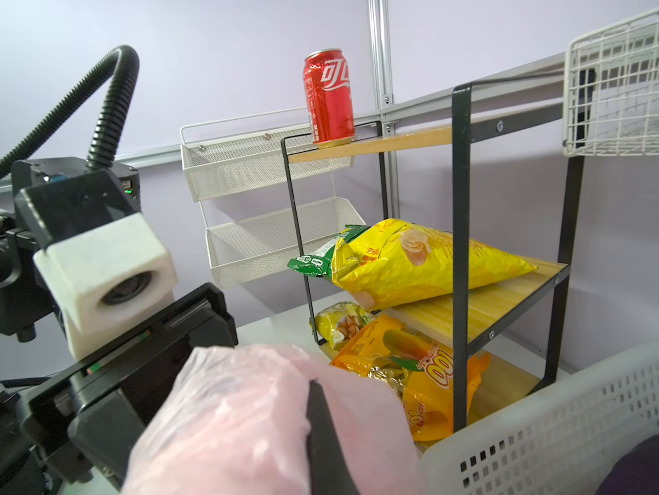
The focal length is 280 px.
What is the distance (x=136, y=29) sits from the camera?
0.482 meters

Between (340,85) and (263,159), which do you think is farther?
(263,159)

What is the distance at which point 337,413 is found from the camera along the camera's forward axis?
8.7 cm

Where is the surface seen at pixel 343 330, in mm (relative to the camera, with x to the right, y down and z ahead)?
(22, 134, 491)

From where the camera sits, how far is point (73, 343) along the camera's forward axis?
108 millimetres

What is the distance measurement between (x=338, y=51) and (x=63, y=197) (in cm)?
38.1

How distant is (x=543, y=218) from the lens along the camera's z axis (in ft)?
1.494

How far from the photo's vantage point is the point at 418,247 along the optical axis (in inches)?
11.17

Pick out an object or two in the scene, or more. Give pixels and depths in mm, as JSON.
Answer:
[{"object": "red cola can", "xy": [329, 95], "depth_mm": 377}]

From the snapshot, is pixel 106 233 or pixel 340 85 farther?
pixel 340 85

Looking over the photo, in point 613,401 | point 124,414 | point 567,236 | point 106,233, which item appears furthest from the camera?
point 567,236

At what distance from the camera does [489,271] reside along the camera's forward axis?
12.01 inches

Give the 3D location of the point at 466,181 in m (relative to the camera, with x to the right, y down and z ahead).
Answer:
(0.095, -0.044, 0.206)

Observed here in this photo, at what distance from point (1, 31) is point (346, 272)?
71.1 cm

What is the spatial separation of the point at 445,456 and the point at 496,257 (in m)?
0.183

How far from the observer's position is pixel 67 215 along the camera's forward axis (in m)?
0.084

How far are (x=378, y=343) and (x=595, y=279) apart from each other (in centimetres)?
30.2

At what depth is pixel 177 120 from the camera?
541 millimetres
